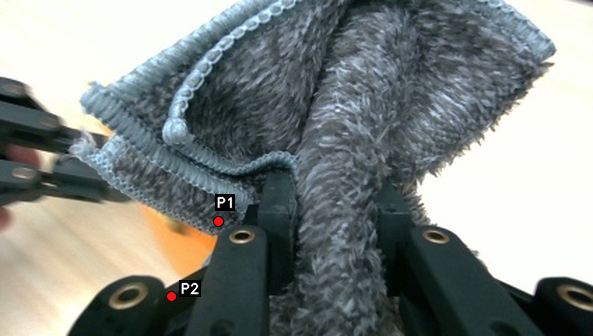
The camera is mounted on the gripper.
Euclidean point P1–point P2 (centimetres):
3.1
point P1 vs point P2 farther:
point P1
